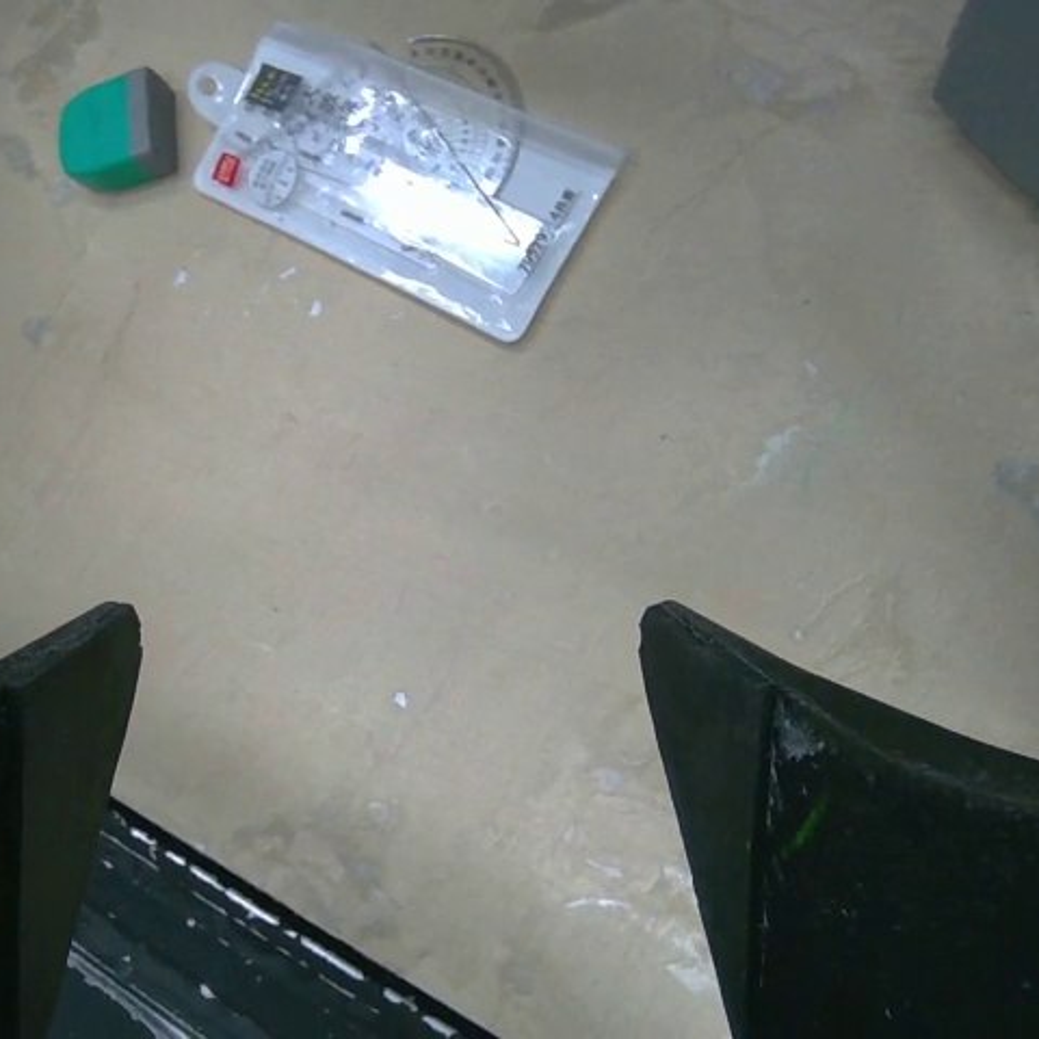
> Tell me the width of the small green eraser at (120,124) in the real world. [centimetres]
That'd be about 5.4 centimetres.
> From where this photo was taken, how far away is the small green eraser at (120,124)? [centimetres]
Somewhere near 37.5 centimetres.
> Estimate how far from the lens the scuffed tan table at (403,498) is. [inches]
I'd estimate 13.3 inches.
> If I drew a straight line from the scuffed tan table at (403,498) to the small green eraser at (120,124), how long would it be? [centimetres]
About 21.3 centimetres, straight-line.
